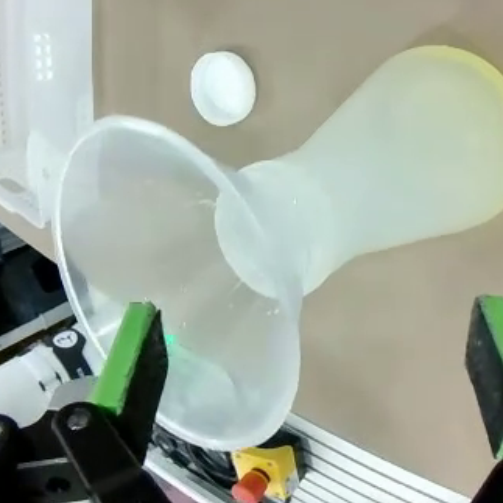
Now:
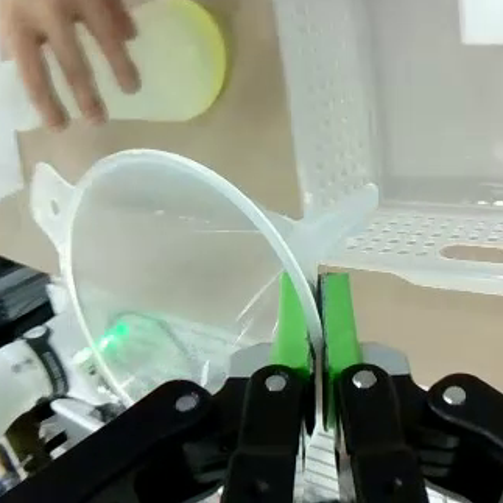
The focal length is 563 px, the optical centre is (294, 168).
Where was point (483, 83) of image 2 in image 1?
out of view
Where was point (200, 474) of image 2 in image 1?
on the gripper
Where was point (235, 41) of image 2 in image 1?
out of view
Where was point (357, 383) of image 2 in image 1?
on the gripper
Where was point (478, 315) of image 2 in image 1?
out of view
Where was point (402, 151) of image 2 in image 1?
out of view
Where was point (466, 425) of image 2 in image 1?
on the gripper
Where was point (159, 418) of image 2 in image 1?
on the gripper
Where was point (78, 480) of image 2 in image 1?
on the gripper
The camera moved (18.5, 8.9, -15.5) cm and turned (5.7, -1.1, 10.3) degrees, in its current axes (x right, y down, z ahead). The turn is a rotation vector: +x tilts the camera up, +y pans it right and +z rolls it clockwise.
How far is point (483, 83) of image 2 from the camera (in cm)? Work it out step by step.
Same point in image 1: out of view, so can't triangulate
Estimated depth ~ 33.6 cm
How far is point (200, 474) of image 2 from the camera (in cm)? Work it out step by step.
Same point in image 1: it moves with the camera, so can't triangulate
Estimated depth ~ 9.5 cm
